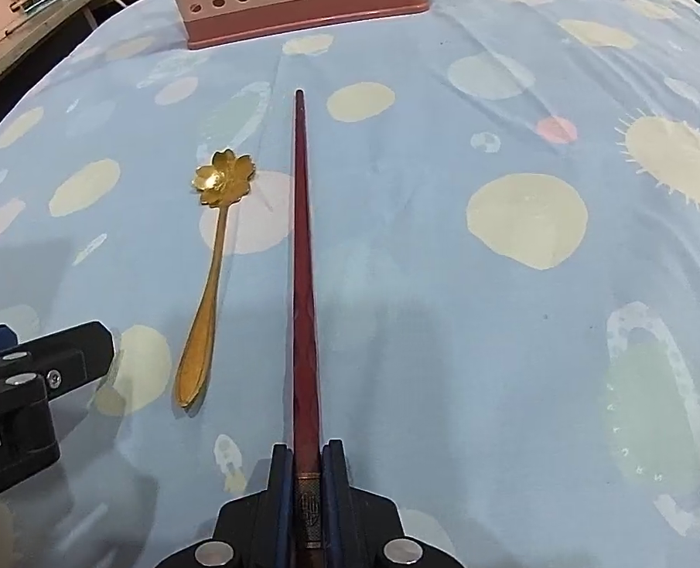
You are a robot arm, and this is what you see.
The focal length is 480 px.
<question>which is deeper the spot at (323,280) or the spot at (289,103)
1: the spot at (323,280)
2: the spot at (289,103)</question>
<answer>2</answer>
<question>closer one? the dark red chopstick at (305,285) / the spot at (69,379)
1: the dark red chopstick at (305,285)
2: the spot at (69,379)</question>
<answer>2</answer>
<question>If I'm looking through this camera, how far away is the spot at (507,372)?
1: 26 cm
2: 13 cm</question>
<answer>2</answer>
<question>What is the distance between the camera and the spot at (336,324)?
1: 15 cm
2: 2 cm
3: 4 cm
4: 8 cm</question>
<answer>1</answer>
<question>Find the depth of the spot at (161,262).
1: 27 cm
2: 18 cm</question>
<answer>2</answer>
<question>Is the camera more than 5.3 cm away from the spot at (351,564)?
1: No
2: Yes</question>
<answer>2</answer>
